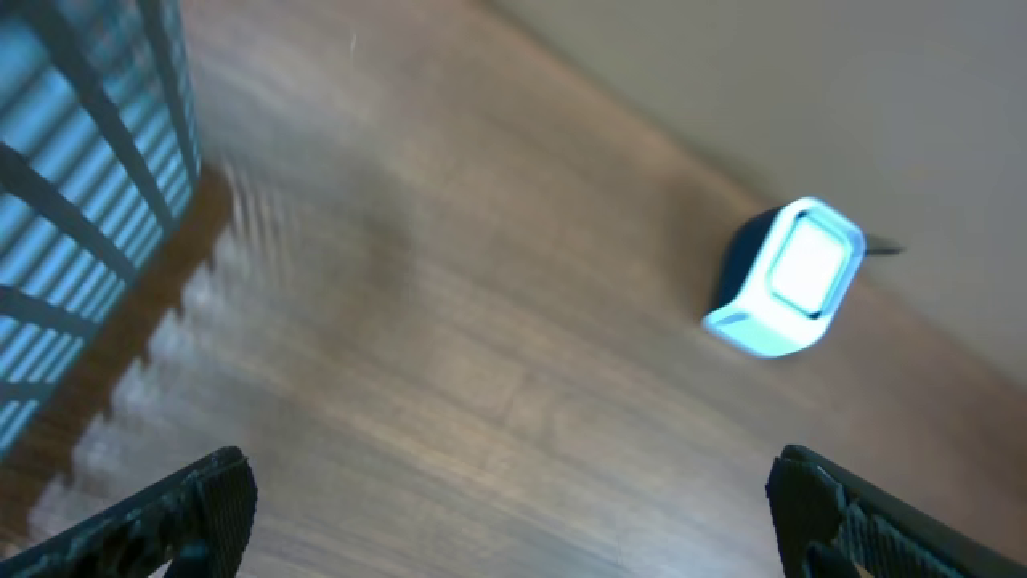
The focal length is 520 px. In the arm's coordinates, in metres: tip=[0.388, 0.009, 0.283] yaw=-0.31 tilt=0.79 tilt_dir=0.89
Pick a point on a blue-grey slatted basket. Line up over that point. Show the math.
Blue-grey slatted basket: pixel (98, 127)
Where the gripper would land: (367, 443)
Gap right in the picture ≈ -0.124 m
Gap up in the picture ≈ 0.119 m
Picture right, in the arm's axes = (cos(yaw), sin(yaw)) = (cos(-0.31), sin(-0.31)) = (0.952, -0.305)
Picture up, in the arm's axes = (-sin(yaw), cos(yaw)) = (0.305, 0.952)
Move = gap right · picture right + gap up · picture up = -0.124 · (0.952, -0.305) + 0.119 · (0.305, 0.952) = (-0.082, 0.151) m
Target = tip + move = (0.388, 0.009) + (-0.082, 0.151) = (0.306, 0.160) m
Distance to move = √((-0.082)² + 0.151²) = 0.172 m
Already lined up (within 0.02 m)? 0.172 ≥ 0.02, so no
